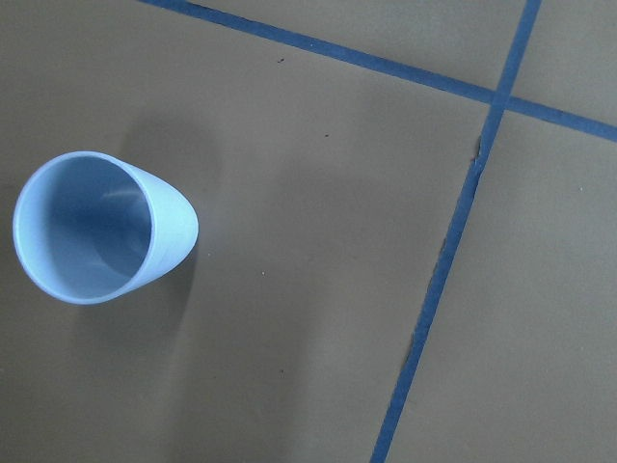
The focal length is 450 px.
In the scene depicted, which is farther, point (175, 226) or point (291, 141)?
point (291, 141)

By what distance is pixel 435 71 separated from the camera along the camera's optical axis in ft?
1.037

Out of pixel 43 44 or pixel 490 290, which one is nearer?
pixel 490 290

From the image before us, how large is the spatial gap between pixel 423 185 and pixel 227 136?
0.483 feet

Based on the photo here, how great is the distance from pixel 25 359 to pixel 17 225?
16.0 centimetres

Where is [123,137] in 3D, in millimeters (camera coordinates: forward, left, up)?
(334, 139, 69)

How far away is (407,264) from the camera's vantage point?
319 millimetres

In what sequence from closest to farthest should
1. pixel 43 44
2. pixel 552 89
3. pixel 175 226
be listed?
pixel 175 226, pixel 552 89, pixel 43 44

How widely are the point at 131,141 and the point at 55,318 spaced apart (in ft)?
0.483

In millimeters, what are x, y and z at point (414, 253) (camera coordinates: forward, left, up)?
(319, -75, -17)

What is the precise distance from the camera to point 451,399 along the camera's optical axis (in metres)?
0.318

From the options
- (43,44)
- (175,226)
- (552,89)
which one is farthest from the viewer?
(43,44)

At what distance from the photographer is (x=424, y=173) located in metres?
0.317

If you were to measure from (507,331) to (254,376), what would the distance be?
185 millimetres

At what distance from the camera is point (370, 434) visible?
32.2 cm

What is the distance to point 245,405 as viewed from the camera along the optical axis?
32.9cm

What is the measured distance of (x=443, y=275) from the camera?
317 mm

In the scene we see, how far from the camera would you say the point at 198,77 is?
0.329m

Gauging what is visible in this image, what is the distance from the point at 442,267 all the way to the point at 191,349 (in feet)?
0.635

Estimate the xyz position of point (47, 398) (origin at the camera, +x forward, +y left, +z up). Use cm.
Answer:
(34.1, 20.1, -13.0)

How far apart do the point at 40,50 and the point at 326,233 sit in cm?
25.8

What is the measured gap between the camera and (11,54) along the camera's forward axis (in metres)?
0.340
